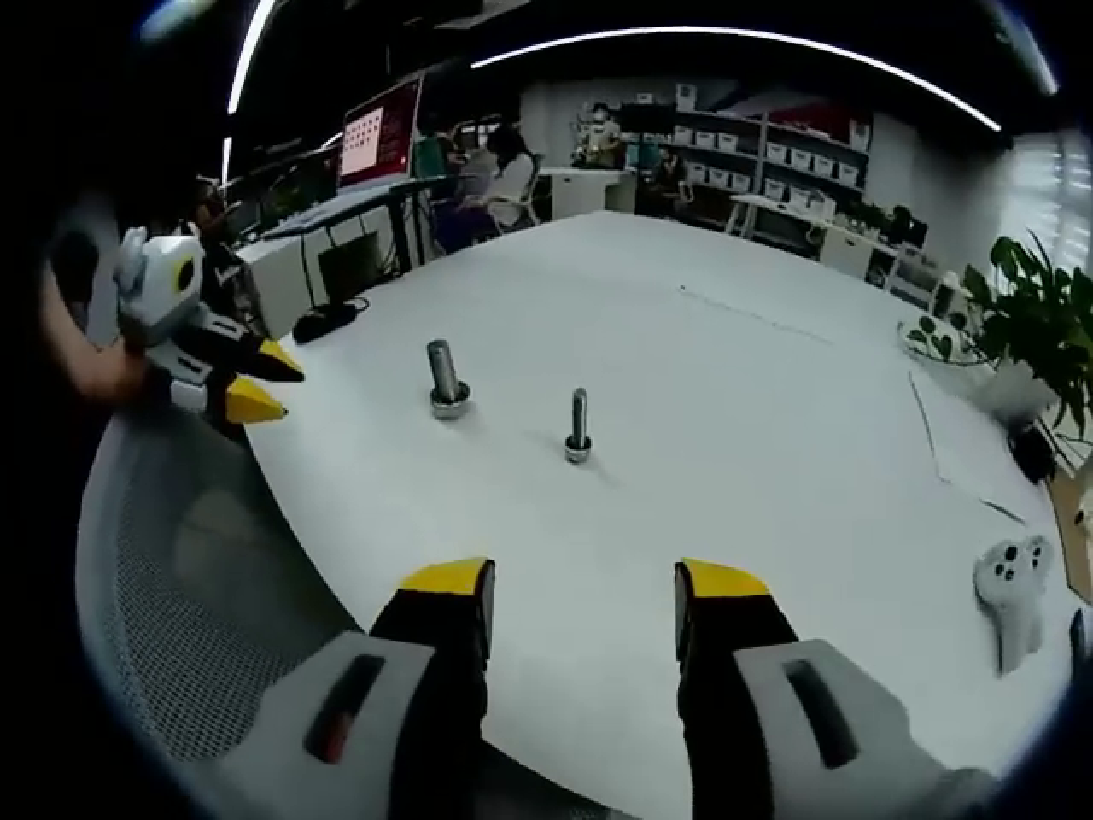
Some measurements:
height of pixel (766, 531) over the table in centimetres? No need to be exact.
0 centimetres
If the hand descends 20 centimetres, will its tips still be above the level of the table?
no
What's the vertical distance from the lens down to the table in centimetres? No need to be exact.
21 centimetres
